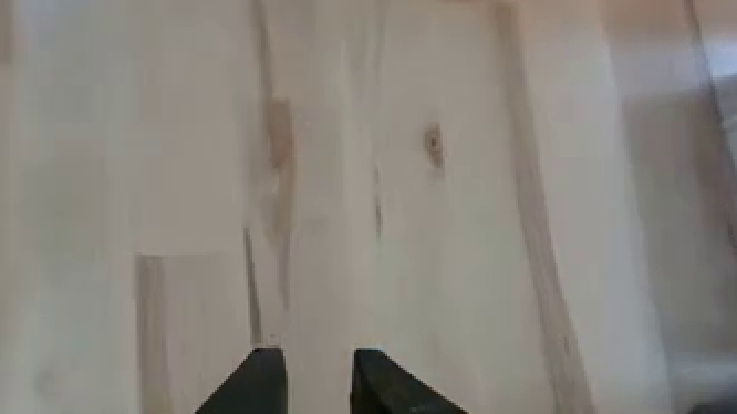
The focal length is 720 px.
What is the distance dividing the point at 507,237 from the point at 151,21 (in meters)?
0.174

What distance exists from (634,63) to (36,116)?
267mm

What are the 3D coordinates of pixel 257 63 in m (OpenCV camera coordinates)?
(-0.047, -0.060, 0.305)

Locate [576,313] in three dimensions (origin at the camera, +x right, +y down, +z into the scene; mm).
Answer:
(86, 45, 315)

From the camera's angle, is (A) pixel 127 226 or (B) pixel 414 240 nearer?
(A) pixel 127 226

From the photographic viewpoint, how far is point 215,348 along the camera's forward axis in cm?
26.7

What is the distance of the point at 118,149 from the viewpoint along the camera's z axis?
0.911ft

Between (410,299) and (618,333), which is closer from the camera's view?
(410,299)

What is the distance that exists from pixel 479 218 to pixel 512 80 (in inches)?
2.63

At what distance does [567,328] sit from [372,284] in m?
0.085

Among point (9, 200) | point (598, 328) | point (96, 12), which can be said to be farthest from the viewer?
point (598, 328)

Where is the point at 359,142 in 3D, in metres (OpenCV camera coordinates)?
(-0.005, -0.026, 0.308)

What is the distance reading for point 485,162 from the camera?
323mm

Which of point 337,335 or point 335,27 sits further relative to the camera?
point 335,27

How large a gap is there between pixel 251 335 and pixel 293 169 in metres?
0.070

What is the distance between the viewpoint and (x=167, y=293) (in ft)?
0.878

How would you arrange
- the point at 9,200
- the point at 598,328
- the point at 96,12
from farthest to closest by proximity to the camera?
the point at 598,328 > the point at 96,12 > the point at 9,200

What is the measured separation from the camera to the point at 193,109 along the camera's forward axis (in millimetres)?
291

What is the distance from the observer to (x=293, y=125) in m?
0.302

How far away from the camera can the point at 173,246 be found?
0.273 meters

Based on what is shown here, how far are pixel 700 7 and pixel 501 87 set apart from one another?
0.117m

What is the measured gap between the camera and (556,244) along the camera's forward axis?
12.65 inches

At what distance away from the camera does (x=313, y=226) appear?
0.292 m
